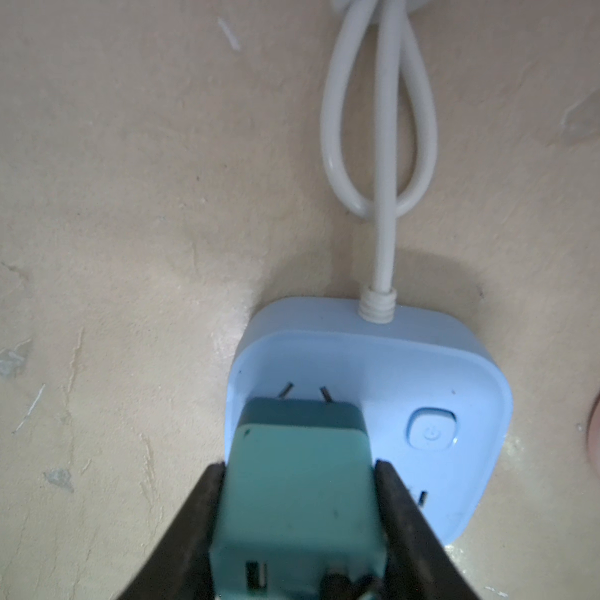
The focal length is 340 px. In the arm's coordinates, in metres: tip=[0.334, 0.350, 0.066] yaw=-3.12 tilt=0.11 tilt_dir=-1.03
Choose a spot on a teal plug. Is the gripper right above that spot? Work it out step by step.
Teal plug: at (297, 519)
Going straight down, the gripper lands at: (298, 490)
Error right in the image: about 0.000 m
Error up in the image: about 0.011 m (as if seen from straight overhead; perspective puts the point's pixel below the landing spot)
Image right, in the arm's axes = (cos(yaw), sin(yaw)) = (cos(-3.12), sin(-3.12)) = (-1.000, -0.022)
Image up, in the arm's axes = (-sin(yaw), cos(yaw)) = (0.022, -1.000)
Move = error right * image right + error up * image up = 0.000 * (-1.000, -0.022) + 0.011 * (0.022, -1.000) = (0.000, -0.011) m
New position = tip + move = (0.334, 0.350) + (0.000, -0.011) = (0.334, 0.339) m
Length of the move = sqrt(0.000^2 + (-0.011)^2) = 0.011 m
Lined up (within 0.02 m)? 0.011 < 0.02, so yes
